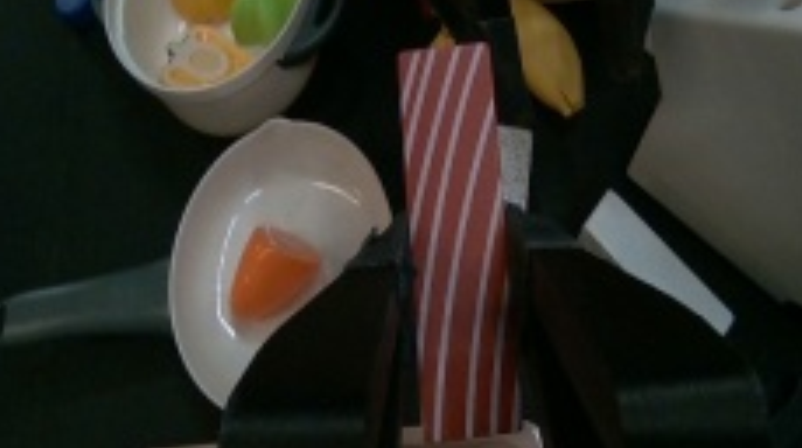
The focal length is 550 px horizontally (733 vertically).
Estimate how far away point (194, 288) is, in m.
0.278
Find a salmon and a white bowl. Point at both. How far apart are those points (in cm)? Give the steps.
Salmon: pixel (457, 260), depth ≈ 12.6 cm
White bowl: pixel (313, 180), depth ≈ 29.9 cm
Offset across the image ≈ 7.1 cm
Depth offset = 29.9 − 12.6 = 17.3 cm
Total distance = √(offset across the image² + depth offset²) = √(7.1² + 17.3²) = 18.7 cm
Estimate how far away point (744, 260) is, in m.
0.254
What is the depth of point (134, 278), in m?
0.282
